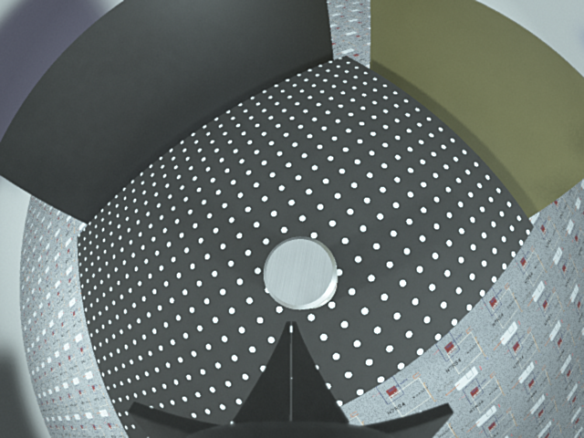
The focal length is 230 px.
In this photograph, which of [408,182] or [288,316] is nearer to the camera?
[288,316]

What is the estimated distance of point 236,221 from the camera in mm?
378

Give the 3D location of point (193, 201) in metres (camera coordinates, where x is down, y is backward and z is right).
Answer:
(-0.034, -0.413, -0.189)

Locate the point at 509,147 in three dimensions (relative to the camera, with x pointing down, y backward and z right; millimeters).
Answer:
(-156, -319, 475)

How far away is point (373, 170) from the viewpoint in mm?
364

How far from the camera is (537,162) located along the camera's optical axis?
0.856 ft

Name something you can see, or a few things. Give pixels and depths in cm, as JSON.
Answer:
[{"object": "can", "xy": [300, 273], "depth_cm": 21.6}]

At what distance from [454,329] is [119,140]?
4.915 feet

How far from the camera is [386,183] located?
0.351 meters

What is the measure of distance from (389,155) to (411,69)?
12.98 inches

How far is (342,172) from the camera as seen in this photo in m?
0.374

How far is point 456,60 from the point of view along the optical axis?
12.53 inches

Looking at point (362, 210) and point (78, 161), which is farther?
point (78, 161)

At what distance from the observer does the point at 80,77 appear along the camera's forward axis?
0.863 feet

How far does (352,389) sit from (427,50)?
27.02 inches

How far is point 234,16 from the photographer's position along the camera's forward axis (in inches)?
14.17

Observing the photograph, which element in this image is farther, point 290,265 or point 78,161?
point 78,161

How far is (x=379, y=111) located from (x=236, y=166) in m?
0.309
